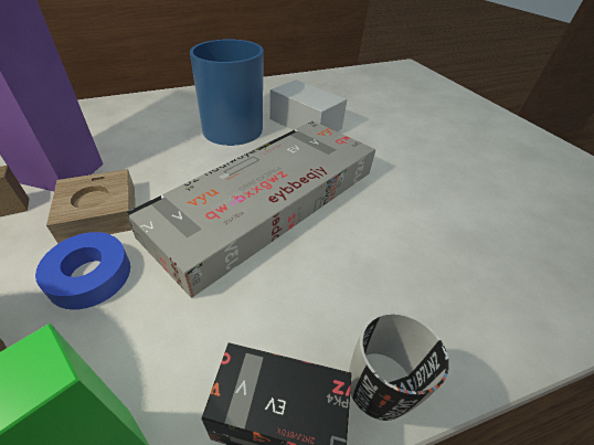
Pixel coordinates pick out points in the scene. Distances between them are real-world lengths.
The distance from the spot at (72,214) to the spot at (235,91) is 223 mm.
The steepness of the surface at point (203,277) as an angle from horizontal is 90°.
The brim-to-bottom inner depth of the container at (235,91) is 100 mm.
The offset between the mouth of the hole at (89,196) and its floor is 7 mm.
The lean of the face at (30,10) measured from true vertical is 0°.
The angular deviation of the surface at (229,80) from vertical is 1°.
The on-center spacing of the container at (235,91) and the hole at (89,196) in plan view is 219 mm.
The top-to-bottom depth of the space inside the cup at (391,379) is 48 mm.
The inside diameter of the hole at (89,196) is 35 mm.
